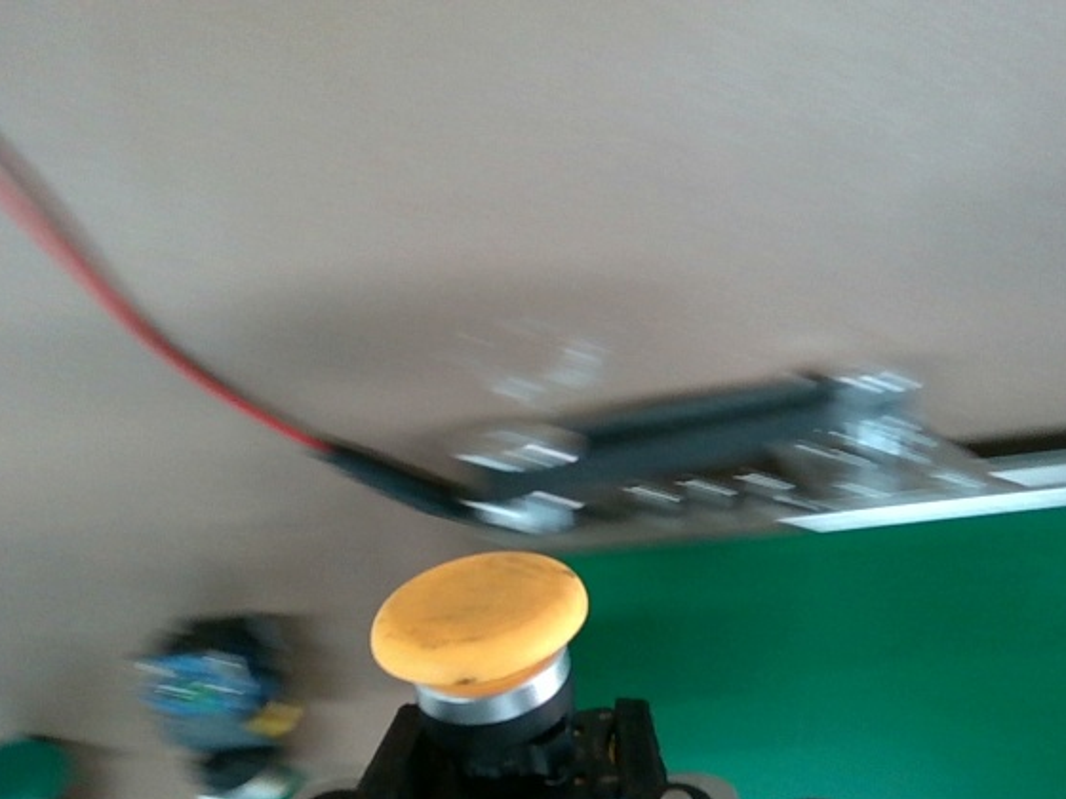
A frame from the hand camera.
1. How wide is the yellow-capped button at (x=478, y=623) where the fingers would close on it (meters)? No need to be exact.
I'd estimate 0.04 m.
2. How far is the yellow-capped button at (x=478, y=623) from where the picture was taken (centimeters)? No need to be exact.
Depth: 13 cm.
